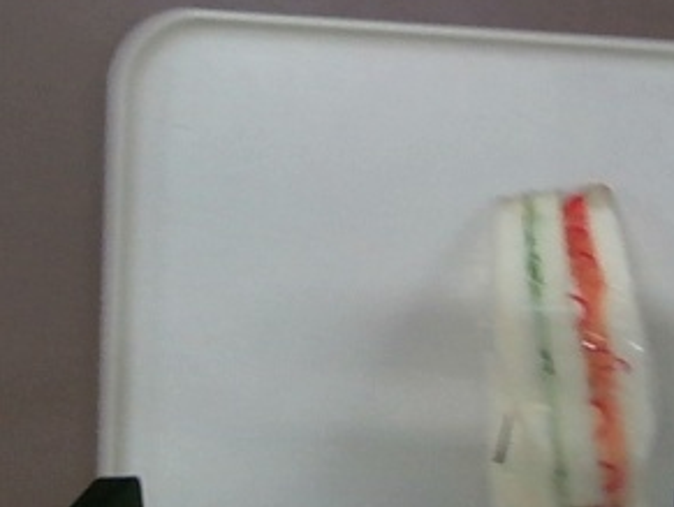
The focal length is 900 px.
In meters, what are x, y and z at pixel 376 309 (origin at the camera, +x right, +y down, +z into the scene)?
(0.018, 0.024, 0.391)

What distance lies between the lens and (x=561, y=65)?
36.5 cm

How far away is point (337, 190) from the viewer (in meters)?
0.386

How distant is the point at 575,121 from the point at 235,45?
0.146 meters

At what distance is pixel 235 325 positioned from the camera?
0.400m

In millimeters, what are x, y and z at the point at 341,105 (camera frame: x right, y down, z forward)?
(3, -63, 380)

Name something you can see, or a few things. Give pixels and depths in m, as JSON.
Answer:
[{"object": "tray", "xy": [269, 170], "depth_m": 0.388}, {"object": "sandwich", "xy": [566, 366], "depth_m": 0.368}]

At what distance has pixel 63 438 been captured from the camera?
420 mm

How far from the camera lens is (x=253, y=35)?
0.381 meters

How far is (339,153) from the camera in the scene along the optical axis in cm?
38.3

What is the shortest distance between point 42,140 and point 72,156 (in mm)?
14

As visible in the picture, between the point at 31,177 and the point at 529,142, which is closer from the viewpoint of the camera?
the point at 529,142

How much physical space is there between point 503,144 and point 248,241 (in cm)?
11.6

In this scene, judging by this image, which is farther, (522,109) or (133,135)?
(133,135)

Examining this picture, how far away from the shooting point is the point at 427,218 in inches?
15.03

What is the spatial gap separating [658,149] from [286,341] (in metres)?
0.180

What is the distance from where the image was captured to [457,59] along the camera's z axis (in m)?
0.370
